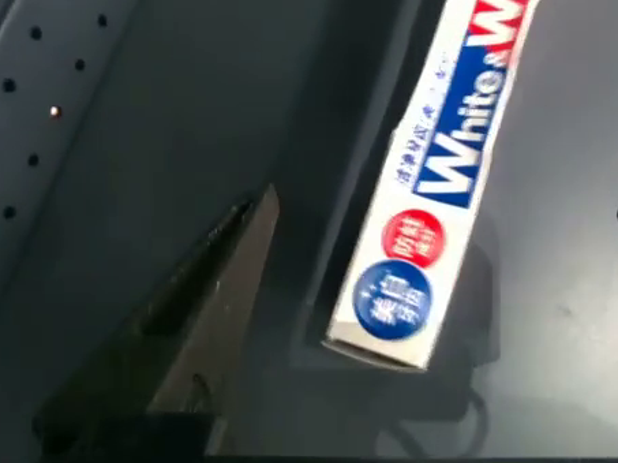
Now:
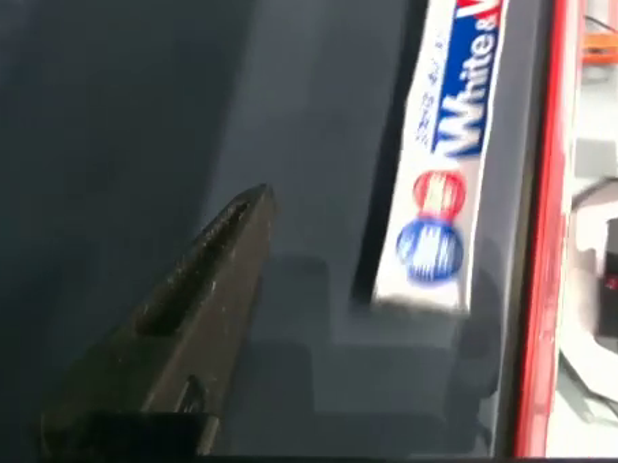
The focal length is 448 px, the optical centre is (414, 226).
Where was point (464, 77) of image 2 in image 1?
[463, 114]
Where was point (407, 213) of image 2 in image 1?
[377, 256]
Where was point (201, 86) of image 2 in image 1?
[188, 71]
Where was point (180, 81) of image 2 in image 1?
[167, 62]
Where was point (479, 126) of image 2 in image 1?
[472, 170]
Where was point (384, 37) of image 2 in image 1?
[390, 46]
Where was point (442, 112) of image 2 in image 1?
[433, 148]
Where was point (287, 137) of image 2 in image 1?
[271, 140]
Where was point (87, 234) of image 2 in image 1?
[47, 213]
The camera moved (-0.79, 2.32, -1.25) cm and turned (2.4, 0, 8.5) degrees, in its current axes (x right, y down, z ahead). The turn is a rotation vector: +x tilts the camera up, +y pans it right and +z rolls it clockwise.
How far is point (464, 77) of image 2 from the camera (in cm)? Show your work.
Same point in image 1: (463, 114)
Lens distortion: small
With the camera's turn undone = (463, 114) rotated by (-2.4, 0, -8.5) degrees = (447, 128)
Parallax in y = 128 - 77 = 51 px
Pixels from centre = 128 - 226 = -98 px
Depth = (focal length * move down - pixels from centre * move ahead) / parallax = (448 * 2.32 - (-98) * (-1.25)) / 51 = (1039.36 - 122.5) / 51 = 916.86 / 51 = 18.0 cm
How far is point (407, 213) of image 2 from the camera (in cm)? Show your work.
Same point in image 1: (377, 256)
Lens distortion: small
With the camera's turn undone = (377, 256) rotated by (-2.4, 0, -8.5) degrees = (383, 280)
Parallax in y = 280 - 213 = 67 px
Pixels from centre = 280 - 226 = 54 px
Depth = (focal length * move down - pixels from centre * move ahead) / parallax = (448 * 2.32 - 54 * (-1.25)) / 67 = (1039.36 - (-67.5)) / 67 = 1106.86 / 67 = 16.5 cm
